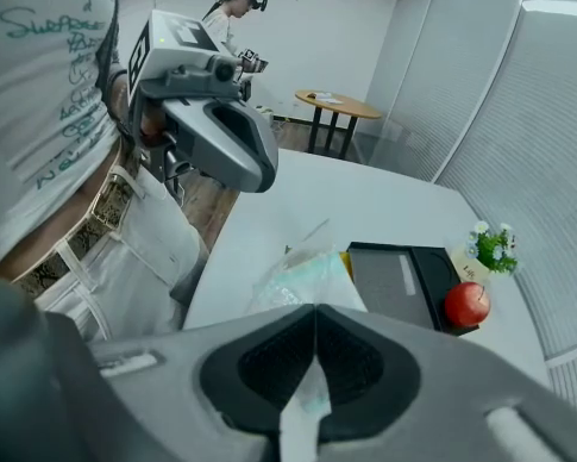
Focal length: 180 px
1. Give me the range from the camera to the spot at pixel 278,336.
A. 7.5 cm
B. 11.3 cm
A
2. So which is further, the spot at pixel 281,87 or the round side table at pixel 339,105?
A. the round side table at pixel 339,105
B. the spot at pixel 281,87
B
3. Can you tell me whether the spot at pixel 286,210 or the spot at pixel 288,178 is closer to the camera?
A. the spot at pixel 286,210
B. the spot at pixel 288,178
A
4. how far is the spot at pixel 276,60 from the round side table at pixel 339,105 in real life
A. 93.8 cm
B. 180.1 cm
B
5. distance camera the spot at pixel 367,186
A. 89.7 cm
B. 134.9 cm
C. 39.6 cm
D. 59.6 cm
D
6. How much distance separates the camera from the spot at pixel 187,210?
A. 33.1 cm
B. 68.4 cm
C. 141.7 cm
D. 293.3 cm
C
7. Distance from camera to the spot at pixel 276,60: does it exceed 100 cm?
A. No
B. Yes
B
